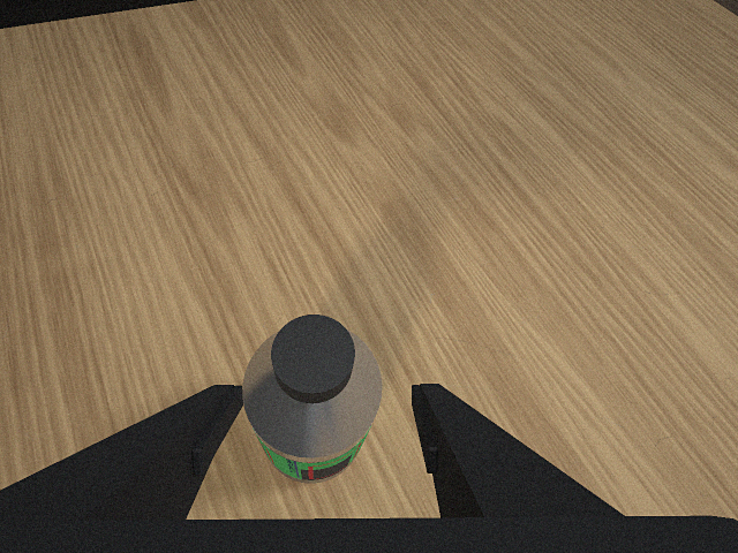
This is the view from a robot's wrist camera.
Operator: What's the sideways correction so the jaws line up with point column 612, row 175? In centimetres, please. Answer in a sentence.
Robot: With respect to the gripper tips, the lateral displacement of point column 612, row 175 is 23.9 cm to the right.
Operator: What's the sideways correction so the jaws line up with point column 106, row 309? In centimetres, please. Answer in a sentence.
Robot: With respect to the gripper tips, the lateral displacement of point column 106, row 309 is 15.8 cm to the left.
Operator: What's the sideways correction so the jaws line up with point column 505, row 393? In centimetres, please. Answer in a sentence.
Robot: With respect to the gripper tips, the lateral displacement of point column 505, row 393 is 10.2 cm to the right.
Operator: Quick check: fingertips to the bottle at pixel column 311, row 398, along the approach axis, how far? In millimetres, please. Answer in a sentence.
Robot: Measured along the approach axis, the fingertips are short of the bottle at pixel column 311, row 398 by 33 mm.
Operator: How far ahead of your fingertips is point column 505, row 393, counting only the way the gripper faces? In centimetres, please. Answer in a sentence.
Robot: In the gripper's forward direction, the gap from the tips to point column 505, row 393 measures 15.5 cm.
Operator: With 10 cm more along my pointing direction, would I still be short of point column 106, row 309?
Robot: Yes.
